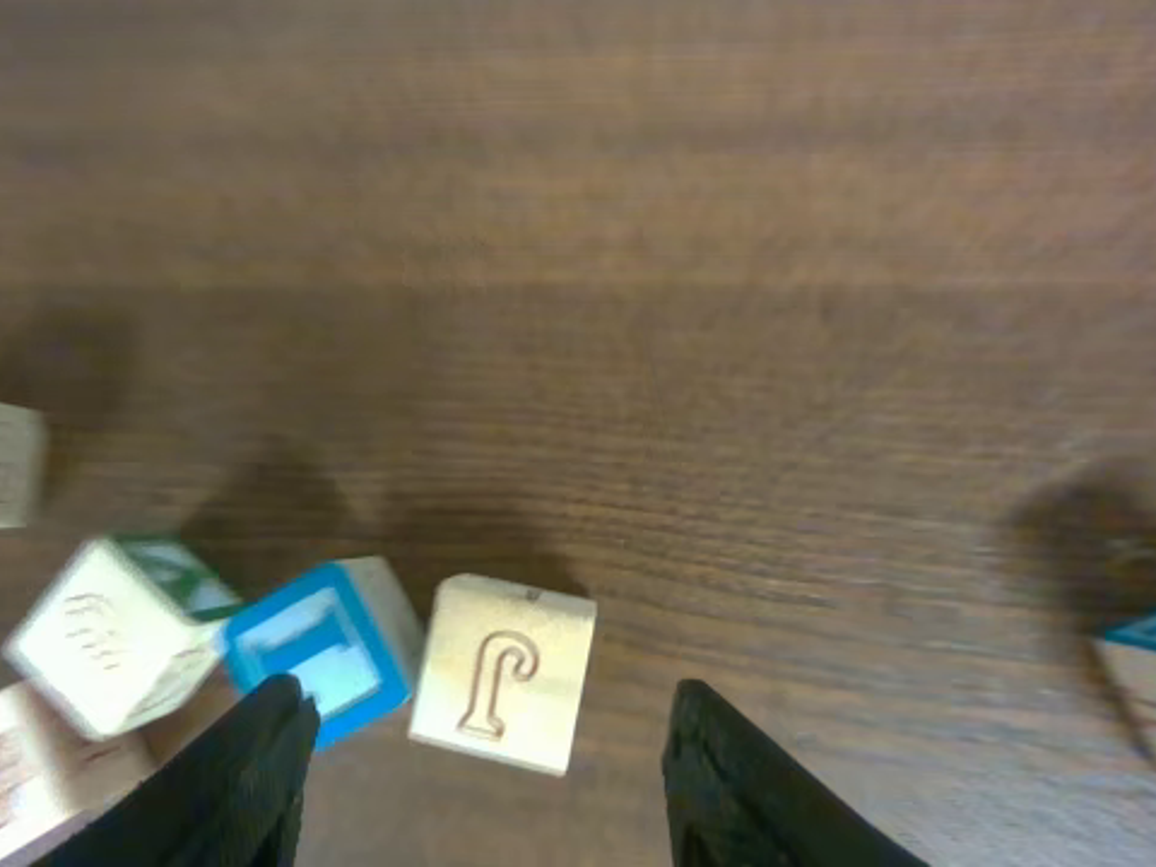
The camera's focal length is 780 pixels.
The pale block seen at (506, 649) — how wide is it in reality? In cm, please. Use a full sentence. Width-wise, the pale block seen at (506, 649) comes in at 3.0 centimeters.
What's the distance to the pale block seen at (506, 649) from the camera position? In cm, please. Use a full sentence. The pale block seen at (506, 649) appears at a camera distance of 14.7 centimeters.
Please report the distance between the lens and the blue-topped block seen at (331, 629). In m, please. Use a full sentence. The range from the camera to the blue-topped block seen at (331, 629) is 0.152 meters.
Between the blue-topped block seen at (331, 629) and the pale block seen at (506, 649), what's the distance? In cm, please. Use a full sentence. The straight-line distance between the blue-topped block seen at (331, 629) and the pale block seen at (506, 649) is 3.4 centimeters.
